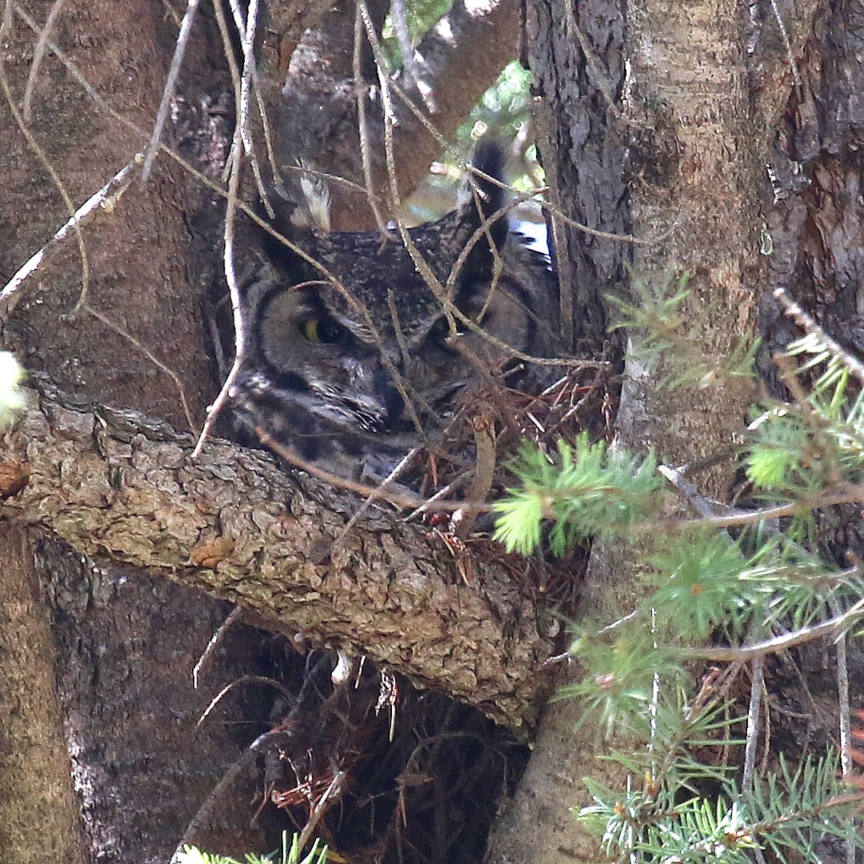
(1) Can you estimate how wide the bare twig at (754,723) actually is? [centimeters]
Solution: 0.5
